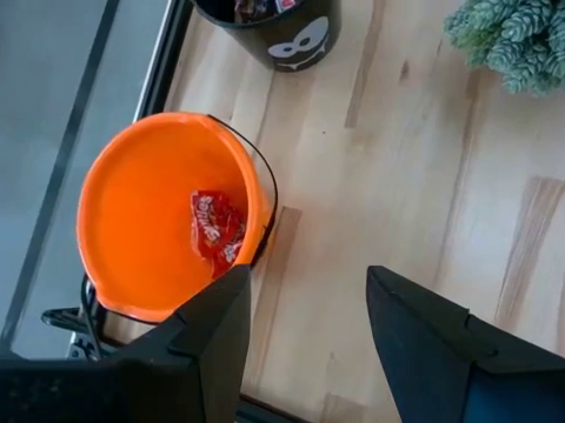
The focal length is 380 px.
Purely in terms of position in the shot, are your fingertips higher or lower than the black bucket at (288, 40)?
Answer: lower
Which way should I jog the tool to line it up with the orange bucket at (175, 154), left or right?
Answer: left
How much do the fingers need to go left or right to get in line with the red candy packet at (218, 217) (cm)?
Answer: left by 7
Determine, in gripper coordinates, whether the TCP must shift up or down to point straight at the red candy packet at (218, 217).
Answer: down
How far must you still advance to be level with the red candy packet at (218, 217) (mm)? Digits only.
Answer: 276
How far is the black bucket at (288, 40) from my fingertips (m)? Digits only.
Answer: 0.31
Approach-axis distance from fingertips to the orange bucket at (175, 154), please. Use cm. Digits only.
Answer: 25
